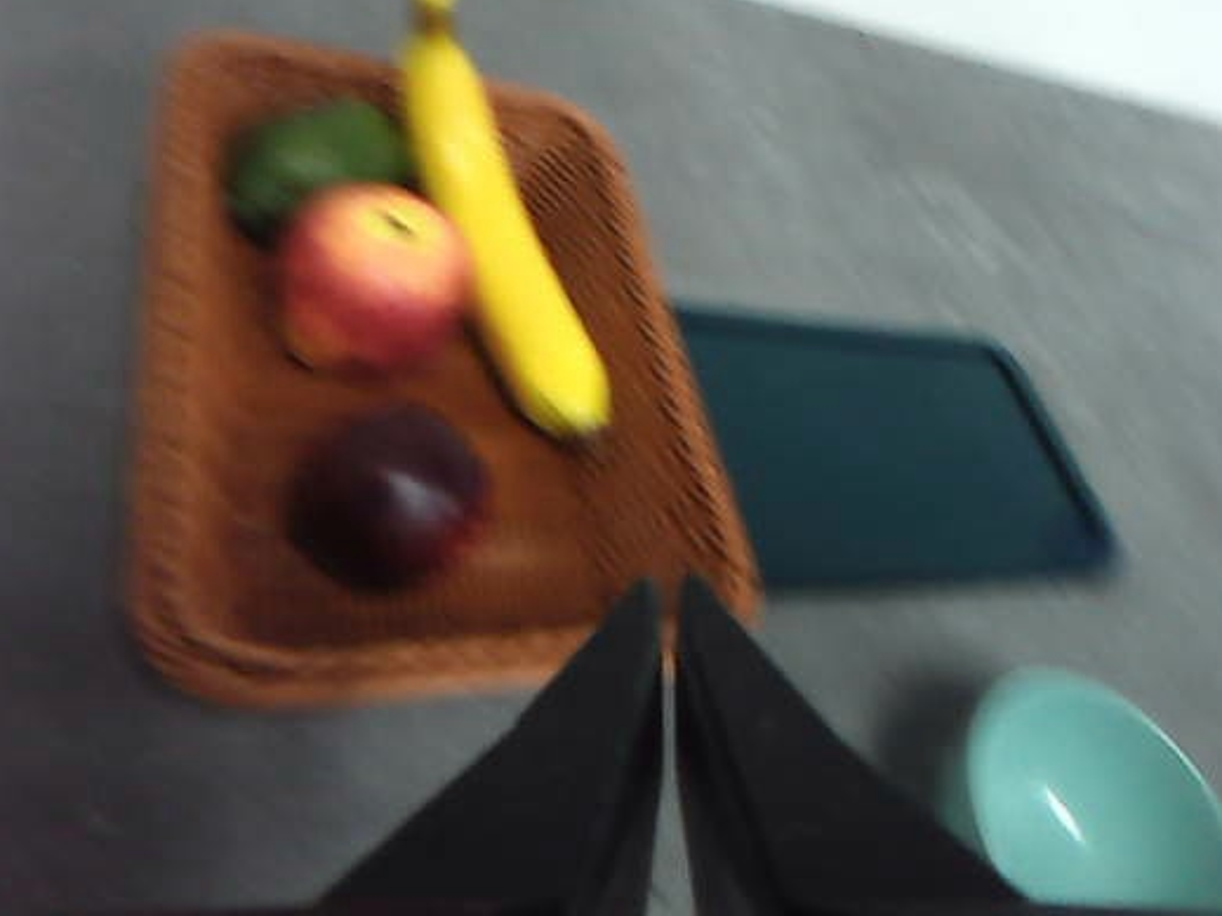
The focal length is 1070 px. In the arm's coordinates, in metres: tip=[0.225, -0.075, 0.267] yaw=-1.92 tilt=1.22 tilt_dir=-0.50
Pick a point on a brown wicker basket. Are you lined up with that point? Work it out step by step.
Brown wicker basket: at (215, 380)
Where the gripper would land if it went straight down: below the image
Offset right in the image ≈ -0.088 m
Offset up in the image ≈ 0.192 m
Image right, in the arm's axes = (cos(yaw), sin(yaw)) = (cos(-1.92), sin(-1.92)) = (-0.342, -0.940)
Image up, in the arm's axes = (-sin(yaw), cos(yaw)) = (0.940, -0.342)
Move = offset right × image right + offset up × image up = -0.088 × (-0.342, -0.940) + 0.192 × (0.940, -0.342) = (0.211, 0.017) m
New position = tip + move = (0.225, -0.075) + (0.211, 0.017) = (0.436, -0.058) m
Distance to move = √(0.211² + 0.017²) = 0.212 m
Lined up (within 0.02 m)? 0.212 ≥ 0.02, so no
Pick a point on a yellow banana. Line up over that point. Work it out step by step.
Yellow banana: at (535, 333)
Where the gripper would land if it went straight down: below the image
Offset right in the image ≈ 0.016 m
Offset up in the image ≈ 0.249 m
Image right, in the arm's axes = (cos(yaw), sin(yaw)) = (cos(-1.92), sin(-1.92)) = (-0.342, -0.940)
Image up, in the arm's axes = (-sin(yaw), cos(yaw)) = (0.940, -0.342)
Move = offset right × image right + offset up × image up = 0.016 × (-0.342, -0.940) + 0.249 × (0.940, -0.342) = (0.229, -0.100) m
New position = tip + move = (0.225, -0.075) + (0.229, -0.100) = (0.454, -0.175) m
Distance to move = √(0.229² + (-0.100)²) = 0.250 m
Lined up already (within 0.02 m)? 0.250 ≥ 0.02, so no
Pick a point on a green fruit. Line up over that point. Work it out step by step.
Green fruit: at (330, 144)
Where the gripper would land if it went straight down: below the image
Offset right in the image ≈ -0.080 m
Offset up in the image ≈ 0.296 m
Image right, in the arm's axes = (cos(yaw), sin(yaw)) = (cos(-1.92), sin(-1.92)) = (-0.342, -0.940)
Image up, in the arm's axes = (-sin(yaw), cos(yaw)) = (0.940, -0.342)
Move = offset right × image right + offset up × image up = -0.080 × (-0.342, -0.940) + 0.296 × (0.940, -0.342) = (0.306, -0.026) m
New position = tip + move = (0.225, -0.075) + (0.306, -0.026) = (0.531, -0.101) m
Distance to move = √(0.306² + (-0.026)²) = 0.307 m
Lined up already (within 0.02 m)? 0.307 ≥ 0.02, so no
